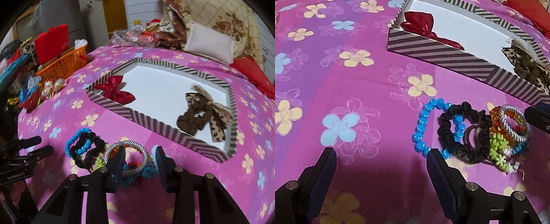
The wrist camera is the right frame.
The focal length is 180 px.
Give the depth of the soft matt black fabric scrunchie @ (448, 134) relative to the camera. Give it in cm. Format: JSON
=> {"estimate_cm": 16.5}
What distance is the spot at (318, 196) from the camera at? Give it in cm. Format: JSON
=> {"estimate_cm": 7.2}
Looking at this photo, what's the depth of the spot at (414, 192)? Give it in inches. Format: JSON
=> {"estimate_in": 5.6}
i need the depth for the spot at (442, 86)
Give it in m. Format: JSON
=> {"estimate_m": 0.216}
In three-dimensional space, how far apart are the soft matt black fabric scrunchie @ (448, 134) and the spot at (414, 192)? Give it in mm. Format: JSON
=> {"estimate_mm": 62}
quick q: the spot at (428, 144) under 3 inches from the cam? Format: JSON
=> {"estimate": false}
